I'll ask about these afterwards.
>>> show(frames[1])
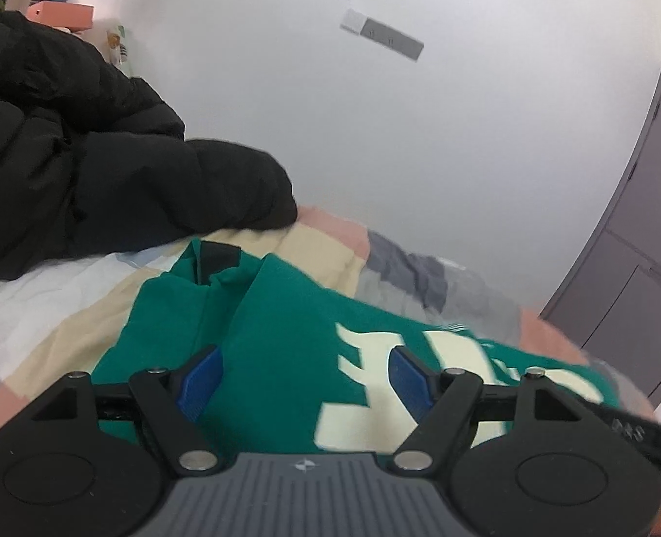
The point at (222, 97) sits 1.5 meters from the camera.
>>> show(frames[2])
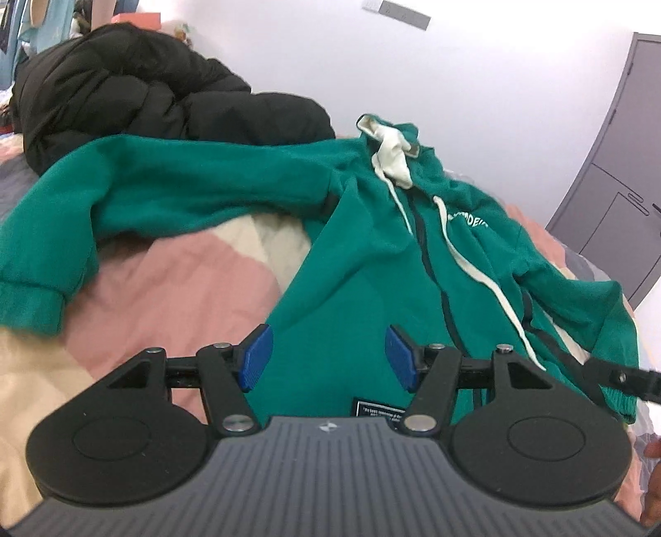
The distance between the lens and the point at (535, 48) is 1.1 meters.
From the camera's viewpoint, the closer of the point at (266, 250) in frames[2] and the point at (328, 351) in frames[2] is the point at (328, 351) in frames[2].
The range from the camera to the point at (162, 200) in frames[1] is 0.4 meters.
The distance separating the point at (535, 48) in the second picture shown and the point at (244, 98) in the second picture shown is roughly 1.8 meters.
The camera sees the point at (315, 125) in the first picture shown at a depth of 1.6 meters.
